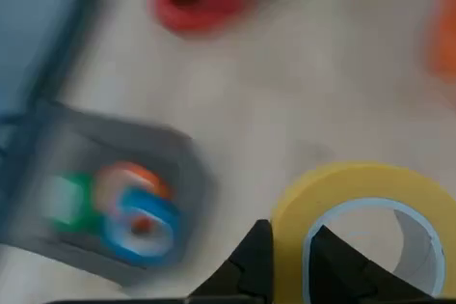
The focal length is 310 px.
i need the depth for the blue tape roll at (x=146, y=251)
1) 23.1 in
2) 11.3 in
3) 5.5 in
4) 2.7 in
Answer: 2) 11.3 in
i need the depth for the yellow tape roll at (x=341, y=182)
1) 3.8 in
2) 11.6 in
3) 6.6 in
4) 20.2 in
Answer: 1) 3.8 in
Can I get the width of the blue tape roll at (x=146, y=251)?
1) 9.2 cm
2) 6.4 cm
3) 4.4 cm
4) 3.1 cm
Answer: 2) 6.4 cm
